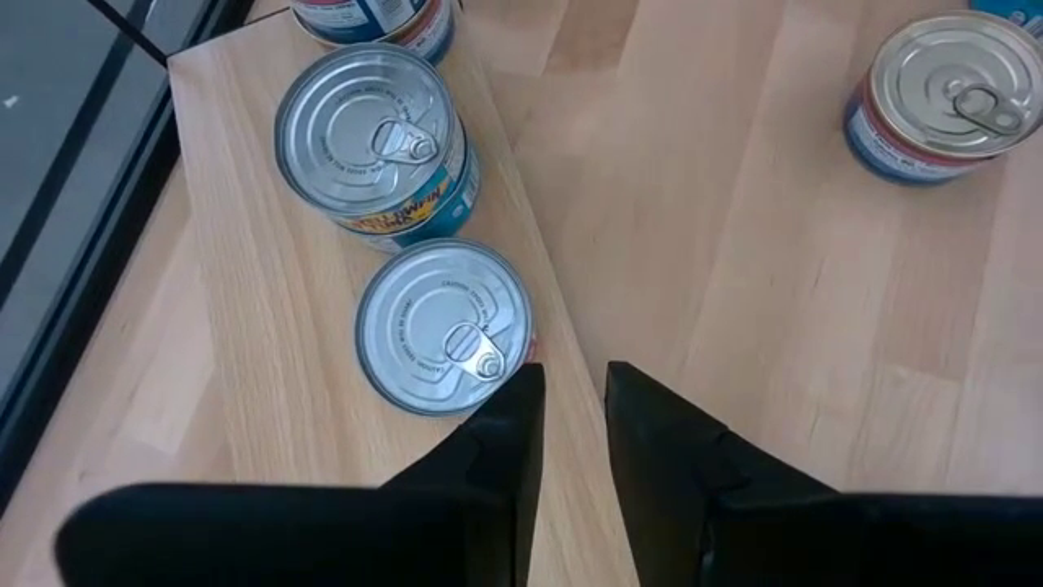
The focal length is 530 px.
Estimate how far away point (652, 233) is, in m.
0.322
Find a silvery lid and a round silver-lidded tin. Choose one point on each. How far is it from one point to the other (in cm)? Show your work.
Silvery lid: pixel (364, 119), depth ≈ 24.3 cm
Round silver-lidded tin: pixel (444, 320), depth ≈ 25.2 cm
Offset in the image plane ≈ 10.0 cm
Depth offset = 25.2 - 24.3 = 0.9 cm
Total distance = √(offset in the image plane² + depth offset²) = √(10.0² + 0.9²) = 10.0 cm
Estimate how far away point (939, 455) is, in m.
0.274
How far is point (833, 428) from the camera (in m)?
0.284
